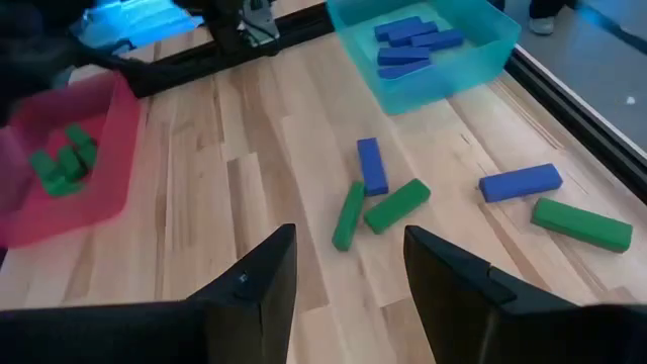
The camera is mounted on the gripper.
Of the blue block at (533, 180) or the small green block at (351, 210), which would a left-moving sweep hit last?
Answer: the small green block
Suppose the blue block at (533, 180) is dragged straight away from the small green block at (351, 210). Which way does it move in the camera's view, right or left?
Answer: right
